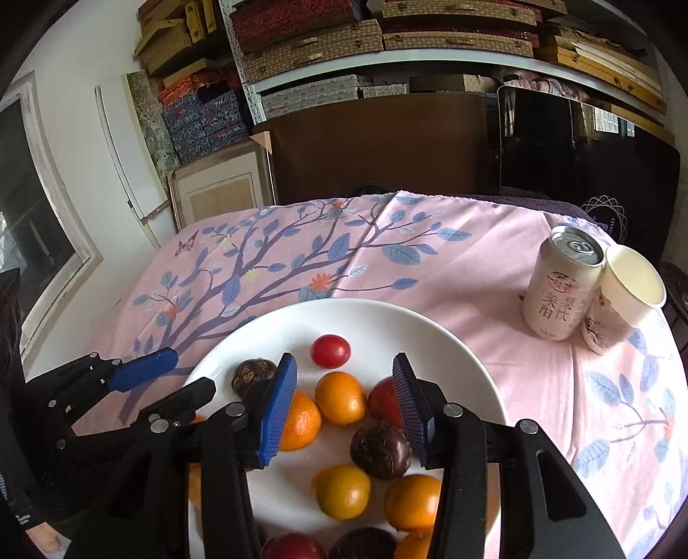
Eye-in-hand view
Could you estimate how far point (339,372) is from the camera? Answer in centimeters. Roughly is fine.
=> 18 centimeters
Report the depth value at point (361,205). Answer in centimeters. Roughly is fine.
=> 41 centimeters
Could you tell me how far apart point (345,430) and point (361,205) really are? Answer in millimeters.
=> 333 millimeters
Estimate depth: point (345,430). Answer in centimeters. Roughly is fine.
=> 18 centimeters
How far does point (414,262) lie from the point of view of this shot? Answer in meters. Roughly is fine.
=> 0.29 meters
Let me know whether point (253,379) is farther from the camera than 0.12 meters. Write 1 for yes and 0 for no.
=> 1
